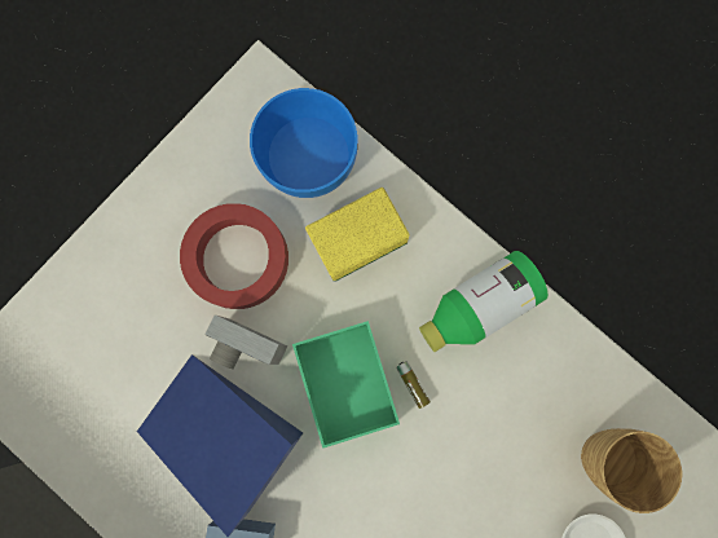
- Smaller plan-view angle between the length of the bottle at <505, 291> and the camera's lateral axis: 32 degrees
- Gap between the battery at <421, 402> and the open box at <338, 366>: 13 mm
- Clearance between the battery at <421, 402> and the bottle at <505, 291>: 28 mm
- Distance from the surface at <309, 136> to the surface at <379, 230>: 140 mm
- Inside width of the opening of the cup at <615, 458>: 70 mm
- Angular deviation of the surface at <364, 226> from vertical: 90 degrees
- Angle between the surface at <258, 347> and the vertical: 90 degrees
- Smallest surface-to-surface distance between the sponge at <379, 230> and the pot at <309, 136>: 22 mm
